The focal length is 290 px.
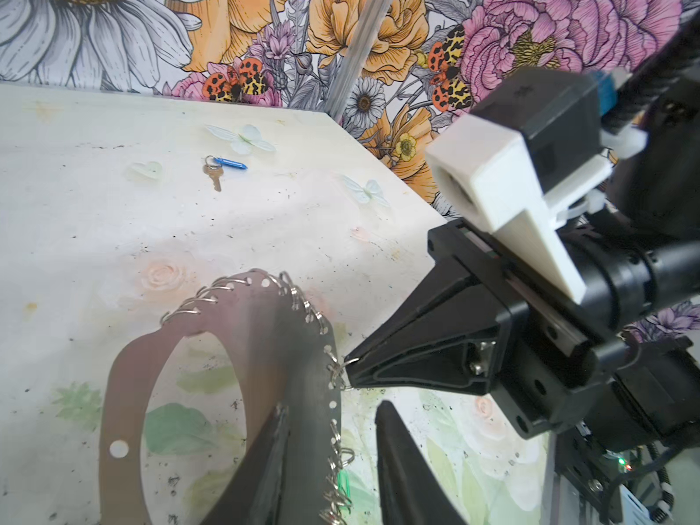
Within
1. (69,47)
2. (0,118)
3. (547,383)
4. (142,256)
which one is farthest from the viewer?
(69,47)

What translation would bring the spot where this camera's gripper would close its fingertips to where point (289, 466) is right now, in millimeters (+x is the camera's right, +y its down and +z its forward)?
(-22, 39, 40)

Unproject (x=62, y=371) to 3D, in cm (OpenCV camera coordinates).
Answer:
(-19.4, 6.9, 19.0)

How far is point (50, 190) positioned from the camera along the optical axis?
0.875 ft

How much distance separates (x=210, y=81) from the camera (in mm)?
546

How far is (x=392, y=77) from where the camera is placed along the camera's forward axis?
735 millimetres

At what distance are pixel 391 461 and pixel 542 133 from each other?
0.098m

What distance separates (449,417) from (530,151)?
0.972 feet

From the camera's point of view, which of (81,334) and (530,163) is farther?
(81,334)

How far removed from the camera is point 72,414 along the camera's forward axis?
180 mm

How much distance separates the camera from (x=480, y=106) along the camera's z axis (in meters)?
0.108

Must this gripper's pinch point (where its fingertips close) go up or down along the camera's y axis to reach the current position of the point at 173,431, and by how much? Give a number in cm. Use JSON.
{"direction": "down", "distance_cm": 6.1}

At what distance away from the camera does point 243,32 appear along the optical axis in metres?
0.530

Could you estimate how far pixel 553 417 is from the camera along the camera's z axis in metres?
0.143

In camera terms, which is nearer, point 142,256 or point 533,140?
point 533,140

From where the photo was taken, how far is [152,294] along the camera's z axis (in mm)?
252

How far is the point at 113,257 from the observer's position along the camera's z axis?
0.842ft

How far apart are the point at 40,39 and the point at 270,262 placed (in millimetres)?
407

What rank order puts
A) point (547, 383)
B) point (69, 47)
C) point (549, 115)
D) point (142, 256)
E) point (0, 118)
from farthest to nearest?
point (69, 47) → point (0, 118) → point (142, 256) → point (547, 383) → point (549, 115)

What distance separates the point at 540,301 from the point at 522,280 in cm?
1.2

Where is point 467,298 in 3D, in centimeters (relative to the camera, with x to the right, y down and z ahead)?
(5.6, 1.6, 14.6)

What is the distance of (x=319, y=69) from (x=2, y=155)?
637 millimetres

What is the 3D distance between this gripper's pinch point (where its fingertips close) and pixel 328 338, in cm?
5.7

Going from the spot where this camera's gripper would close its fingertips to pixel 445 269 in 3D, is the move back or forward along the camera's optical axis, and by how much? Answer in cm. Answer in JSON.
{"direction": "forward", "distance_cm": 6.5}

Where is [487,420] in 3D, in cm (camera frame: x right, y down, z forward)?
(15.2, 16.4, 34.4)

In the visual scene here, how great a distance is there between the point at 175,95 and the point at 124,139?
21.1cm

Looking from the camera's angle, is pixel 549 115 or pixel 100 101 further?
pixel 100 101
